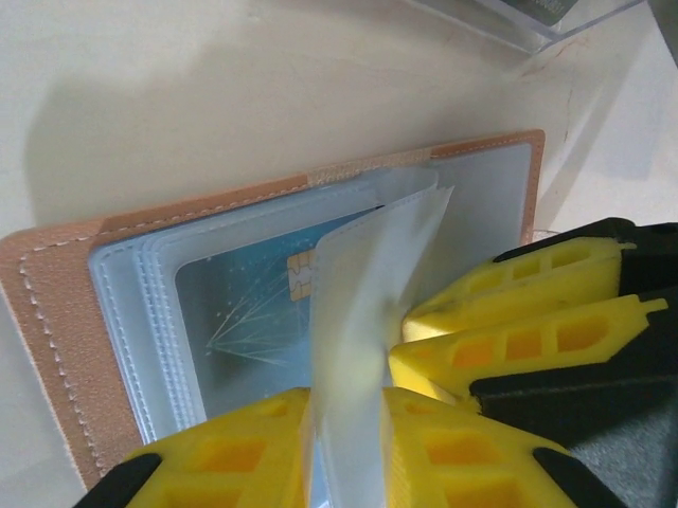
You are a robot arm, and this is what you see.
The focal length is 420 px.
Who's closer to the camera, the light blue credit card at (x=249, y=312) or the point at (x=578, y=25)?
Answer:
the light blue credit card at (x=249, y=312)
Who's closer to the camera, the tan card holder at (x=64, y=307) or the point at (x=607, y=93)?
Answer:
the tan card holder at (x=64, y=307)
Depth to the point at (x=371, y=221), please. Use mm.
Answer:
103 millimeters
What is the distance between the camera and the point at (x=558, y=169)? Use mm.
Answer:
171 millimeters
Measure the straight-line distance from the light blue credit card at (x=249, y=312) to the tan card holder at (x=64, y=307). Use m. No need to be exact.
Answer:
0.03 meters
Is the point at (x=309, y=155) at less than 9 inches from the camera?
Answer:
yes
